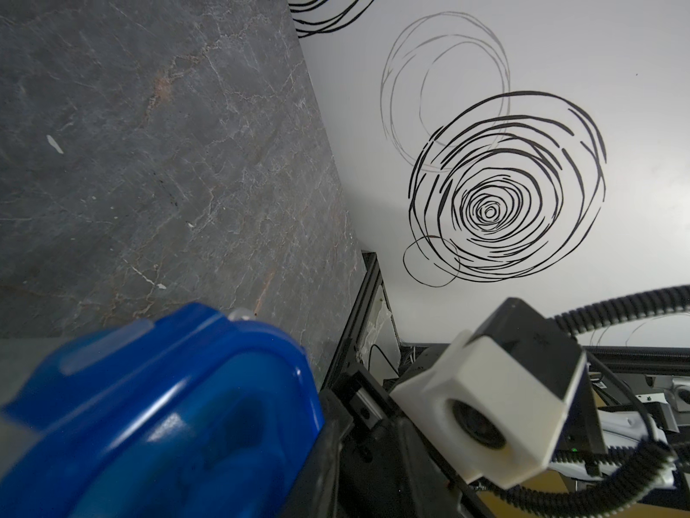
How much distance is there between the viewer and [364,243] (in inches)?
24.16

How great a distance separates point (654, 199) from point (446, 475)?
21.38 inches

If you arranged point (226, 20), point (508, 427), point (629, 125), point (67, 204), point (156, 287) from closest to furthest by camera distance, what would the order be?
point (508, 427) → point (67, 204) → point (156, 287) → point (226, 20) → point (629, 125)

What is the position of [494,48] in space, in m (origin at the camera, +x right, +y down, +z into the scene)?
(0.205, -0.269, 0.382)

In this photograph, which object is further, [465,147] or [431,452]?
[465,147]

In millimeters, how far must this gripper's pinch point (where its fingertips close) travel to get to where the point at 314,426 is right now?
21

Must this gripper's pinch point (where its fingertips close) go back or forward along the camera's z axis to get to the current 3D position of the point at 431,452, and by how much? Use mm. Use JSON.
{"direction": "forward", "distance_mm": 42}

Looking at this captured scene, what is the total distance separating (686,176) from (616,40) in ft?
0.715

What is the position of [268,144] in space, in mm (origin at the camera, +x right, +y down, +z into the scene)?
(-82, -117, 323)

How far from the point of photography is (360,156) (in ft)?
1.689

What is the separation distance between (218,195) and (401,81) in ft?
1.094

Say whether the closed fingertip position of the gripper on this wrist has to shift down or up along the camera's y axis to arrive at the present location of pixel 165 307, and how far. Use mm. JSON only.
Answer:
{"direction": "up", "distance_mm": 20}

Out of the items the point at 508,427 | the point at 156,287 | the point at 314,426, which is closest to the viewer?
the point at 508,427

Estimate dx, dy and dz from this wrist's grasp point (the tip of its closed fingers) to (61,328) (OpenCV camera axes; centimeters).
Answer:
(-15.2, -1.8, 6.4)

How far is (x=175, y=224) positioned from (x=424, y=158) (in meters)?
0.396

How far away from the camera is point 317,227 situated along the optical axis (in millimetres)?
407

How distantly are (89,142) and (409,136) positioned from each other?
16.17 inches

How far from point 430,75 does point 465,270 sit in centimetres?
34.0

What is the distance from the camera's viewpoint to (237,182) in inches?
10.94

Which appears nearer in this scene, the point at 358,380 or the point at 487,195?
the point at 358,380

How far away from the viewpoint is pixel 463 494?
0.128 meters

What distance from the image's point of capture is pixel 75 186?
16.9 cm

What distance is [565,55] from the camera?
0.363m

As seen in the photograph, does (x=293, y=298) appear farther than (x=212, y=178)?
Yes

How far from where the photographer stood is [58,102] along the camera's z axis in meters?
0.166

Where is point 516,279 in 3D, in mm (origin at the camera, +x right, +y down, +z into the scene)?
(344, 37, 553)

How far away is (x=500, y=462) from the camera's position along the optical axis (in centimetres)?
8.5
